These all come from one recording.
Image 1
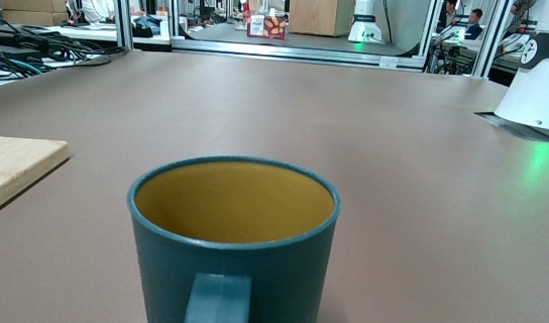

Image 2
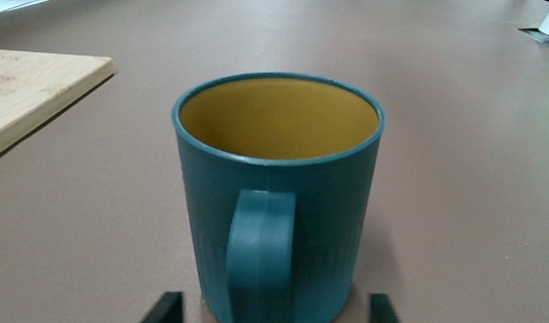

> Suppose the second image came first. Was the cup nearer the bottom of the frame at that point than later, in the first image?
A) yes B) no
B
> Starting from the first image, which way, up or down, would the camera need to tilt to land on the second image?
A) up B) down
B
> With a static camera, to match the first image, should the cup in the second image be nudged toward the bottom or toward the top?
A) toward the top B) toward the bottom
B
